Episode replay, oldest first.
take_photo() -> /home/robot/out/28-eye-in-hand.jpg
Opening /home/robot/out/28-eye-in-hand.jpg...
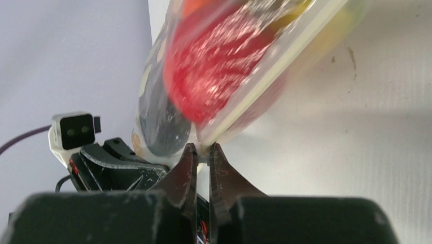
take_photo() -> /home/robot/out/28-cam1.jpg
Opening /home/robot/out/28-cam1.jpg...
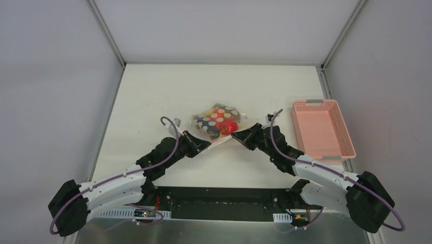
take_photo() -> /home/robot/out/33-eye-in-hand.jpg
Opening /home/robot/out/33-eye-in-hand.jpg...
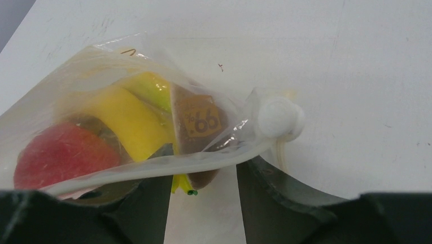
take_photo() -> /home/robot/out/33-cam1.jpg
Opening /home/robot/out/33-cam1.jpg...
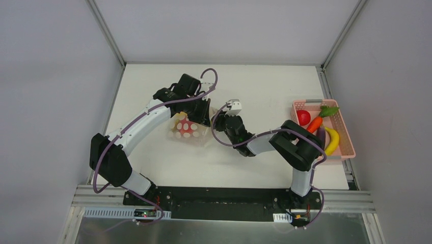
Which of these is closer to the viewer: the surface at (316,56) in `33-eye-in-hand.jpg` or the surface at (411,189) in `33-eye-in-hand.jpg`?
the surface at (411,189) in `33-eye-in-hand.jpg`
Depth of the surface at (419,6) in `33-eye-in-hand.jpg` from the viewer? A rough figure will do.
21 cm
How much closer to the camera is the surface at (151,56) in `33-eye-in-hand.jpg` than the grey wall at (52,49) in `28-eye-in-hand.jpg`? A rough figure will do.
34 cm
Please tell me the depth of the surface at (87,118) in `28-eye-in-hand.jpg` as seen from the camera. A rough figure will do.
32 cm
